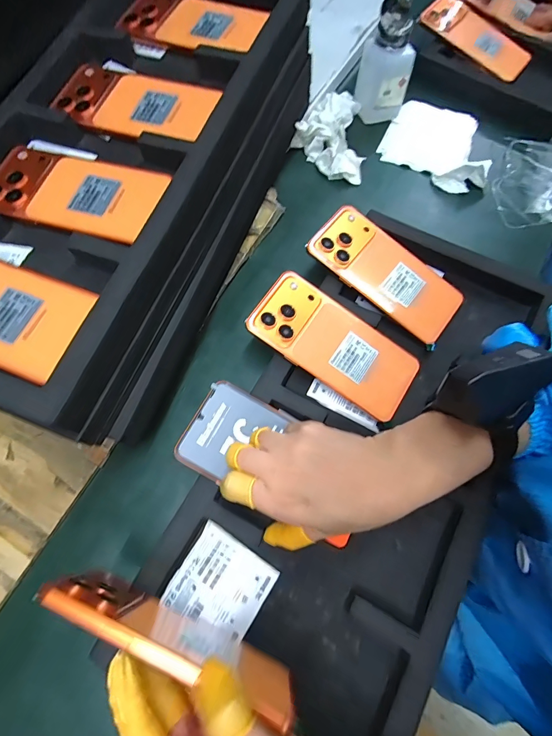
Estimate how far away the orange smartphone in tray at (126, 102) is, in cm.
34.3
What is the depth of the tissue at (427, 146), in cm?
48.3
